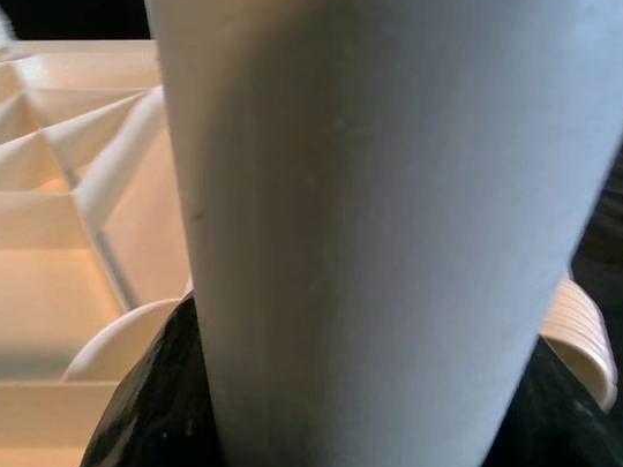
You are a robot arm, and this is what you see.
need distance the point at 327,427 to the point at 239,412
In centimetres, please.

The estimated distance from the point at 239,412 to the point at 327,427 is 1.2 centimetres.

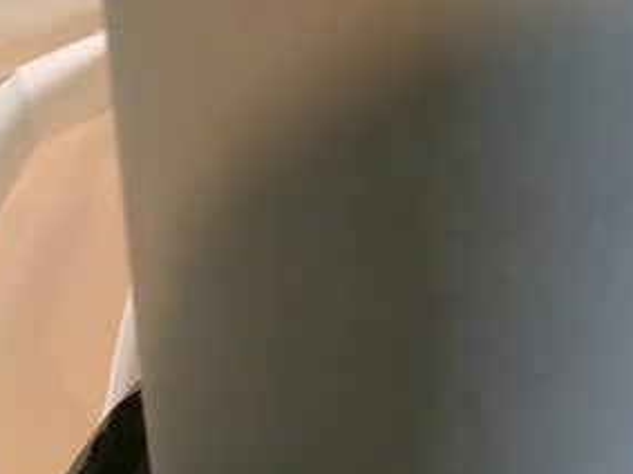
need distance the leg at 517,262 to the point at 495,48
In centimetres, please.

The estimated distance from the point at 495,48 to the leg at 517,262 is 1.1 centimetres.

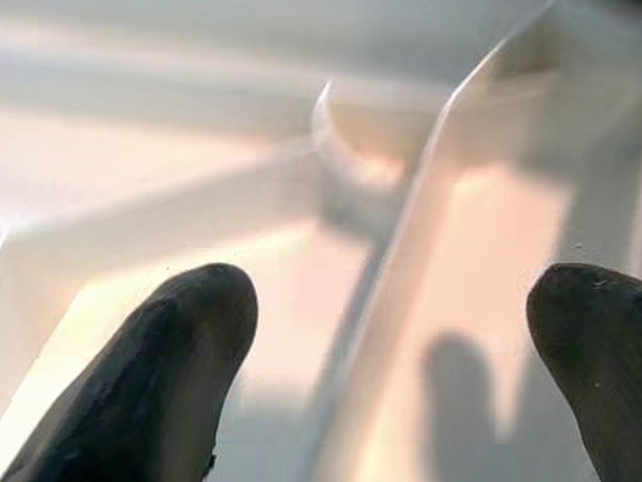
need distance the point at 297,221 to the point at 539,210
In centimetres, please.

The estimated distance from the point at 539,210 to the point at 297,221 is 6.9 centimetres.

